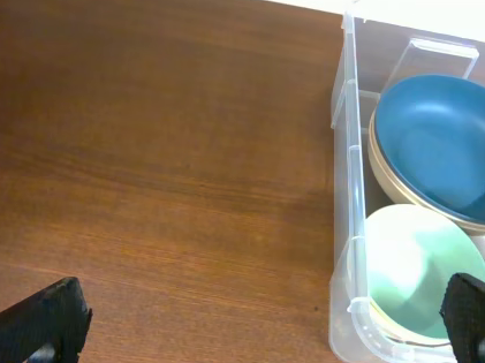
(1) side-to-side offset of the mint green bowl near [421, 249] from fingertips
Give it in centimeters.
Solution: right by 14.9
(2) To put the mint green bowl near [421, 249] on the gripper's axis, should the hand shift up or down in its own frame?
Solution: down
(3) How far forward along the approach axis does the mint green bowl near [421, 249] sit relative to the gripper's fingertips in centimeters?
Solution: 22.2
